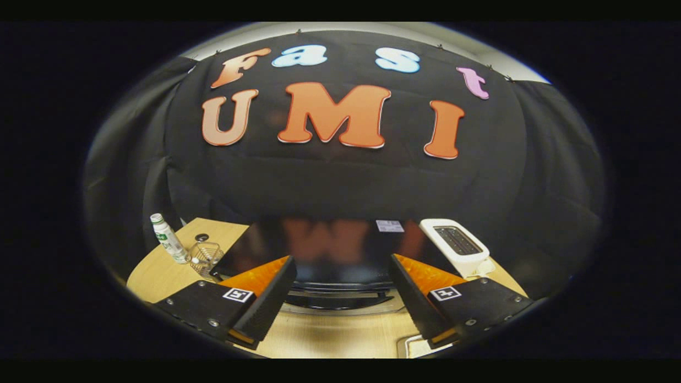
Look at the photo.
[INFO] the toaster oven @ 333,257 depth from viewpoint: 257 mm
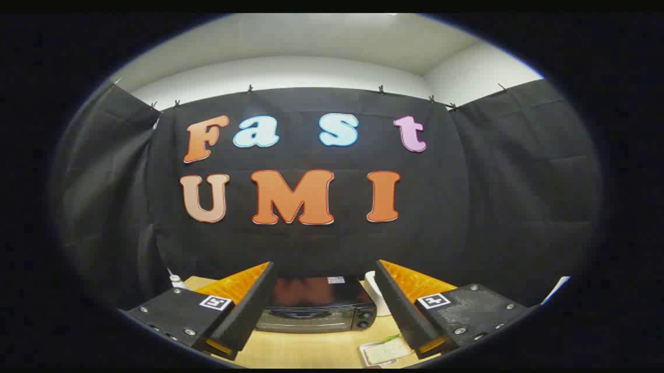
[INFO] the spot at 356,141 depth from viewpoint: 893 mm
